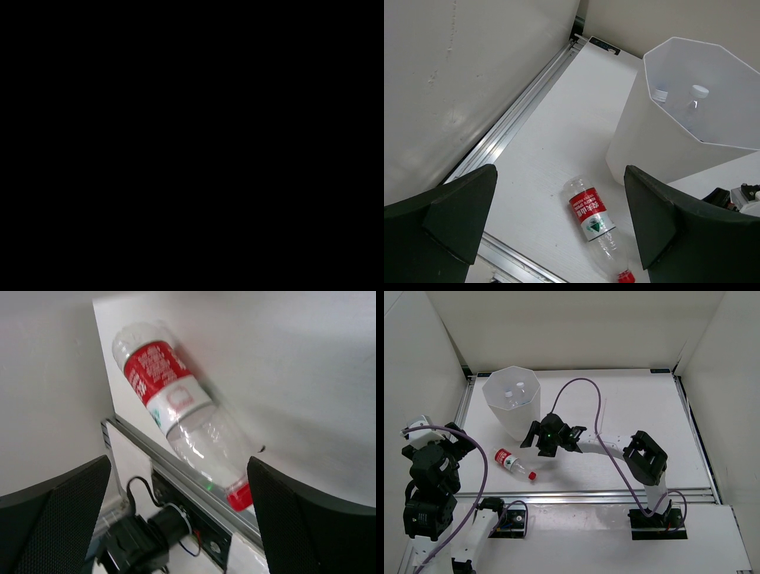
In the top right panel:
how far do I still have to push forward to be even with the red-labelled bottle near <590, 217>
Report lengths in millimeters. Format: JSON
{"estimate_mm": 96}
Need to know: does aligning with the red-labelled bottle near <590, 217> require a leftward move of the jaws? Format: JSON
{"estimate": false}
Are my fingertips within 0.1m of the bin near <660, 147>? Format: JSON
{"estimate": false}
